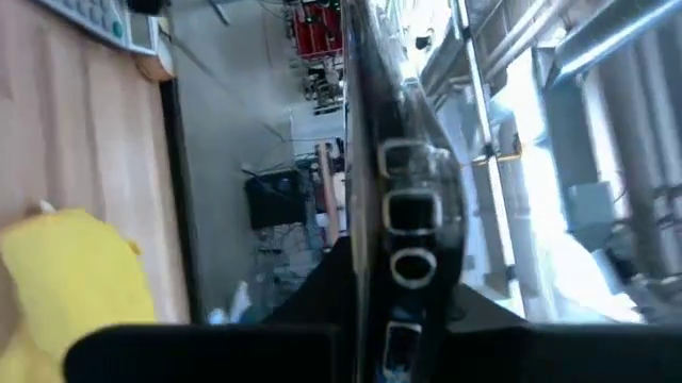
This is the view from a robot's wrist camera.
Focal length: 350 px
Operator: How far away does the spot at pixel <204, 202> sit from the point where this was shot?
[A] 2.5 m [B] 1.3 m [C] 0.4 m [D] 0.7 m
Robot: [A]
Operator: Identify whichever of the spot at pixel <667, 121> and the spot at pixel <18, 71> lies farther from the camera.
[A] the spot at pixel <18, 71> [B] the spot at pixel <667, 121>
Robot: [B]
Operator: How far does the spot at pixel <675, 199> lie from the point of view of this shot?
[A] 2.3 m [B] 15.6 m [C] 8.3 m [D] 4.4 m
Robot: [A]
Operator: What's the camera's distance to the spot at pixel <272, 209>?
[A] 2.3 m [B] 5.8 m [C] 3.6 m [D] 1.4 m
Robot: [C]
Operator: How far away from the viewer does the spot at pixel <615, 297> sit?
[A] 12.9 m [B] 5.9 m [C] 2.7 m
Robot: [C]
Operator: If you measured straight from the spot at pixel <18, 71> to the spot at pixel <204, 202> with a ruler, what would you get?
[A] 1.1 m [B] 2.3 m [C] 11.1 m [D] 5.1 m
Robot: [B]
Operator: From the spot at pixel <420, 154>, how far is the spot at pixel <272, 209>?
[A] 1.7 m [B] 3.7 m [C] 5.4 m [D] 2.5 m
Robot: [B]
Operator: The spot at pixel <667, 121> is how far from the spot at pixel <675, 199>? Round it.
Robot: 0.5 m
